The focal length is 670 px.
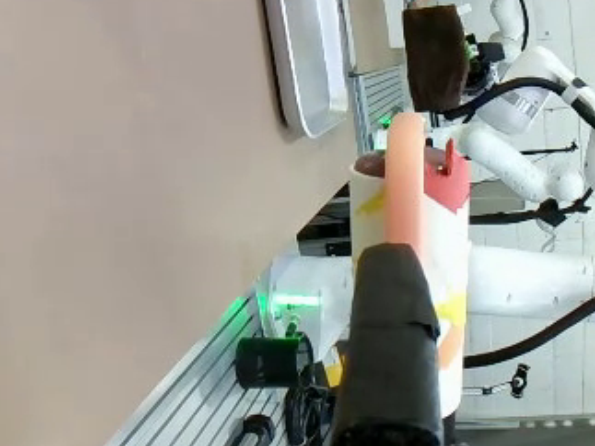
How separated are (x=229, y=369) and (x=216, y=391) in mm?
57

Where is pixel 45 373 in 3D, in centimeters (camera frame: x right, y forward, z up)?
(-15.1, 37.0, -8.6)

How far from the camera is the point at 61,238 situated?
1.311 ft

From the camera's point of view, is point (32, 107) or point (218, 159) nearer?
point (32, 107)

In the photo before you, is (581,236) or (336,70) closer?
(336,70)

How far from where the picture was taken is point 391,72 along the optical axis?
9.143 ft

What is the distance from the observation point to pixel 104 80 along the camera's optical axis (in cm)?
45.3

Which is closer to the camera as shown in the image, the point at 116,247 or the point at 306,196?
the point at 116,247

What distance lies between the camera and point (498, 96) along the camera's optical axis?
1.162 meters

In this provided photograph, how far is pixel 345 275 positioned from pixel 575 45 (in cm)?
312.2

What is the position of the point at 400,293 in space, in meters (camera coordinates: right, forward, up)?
(0.024, 0.156, -0.017)

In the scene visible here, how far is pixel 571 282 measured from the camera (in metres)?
0.988

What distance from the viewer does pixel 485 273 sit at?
3.268 feet

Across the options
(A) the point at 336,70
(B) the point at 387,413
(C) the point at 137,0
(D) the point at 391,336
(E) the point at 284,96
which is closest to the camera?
(B) the point at 387,413

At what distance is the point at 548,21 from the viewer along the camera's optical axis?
359.8cm

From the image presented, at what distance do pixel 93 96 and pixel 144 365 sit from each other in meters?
0.198

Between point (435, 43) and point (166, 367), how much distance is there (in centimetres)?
66.0

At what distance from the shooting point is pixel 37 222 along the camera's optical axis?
37.7 centimetres

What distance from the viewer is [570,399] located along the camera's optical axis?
4.167 meters

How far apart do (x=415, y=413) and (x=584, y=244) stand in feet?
13.030

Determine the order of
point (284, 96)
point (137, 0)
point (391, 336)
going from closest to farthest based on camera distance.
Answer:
point (391, 336), point (137, 0), point (284, 96)

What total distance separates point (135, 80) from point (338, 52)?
0.626 meters

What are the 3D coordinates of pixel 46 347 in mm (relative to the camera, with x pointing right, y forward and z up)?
(-150, 374, -72)
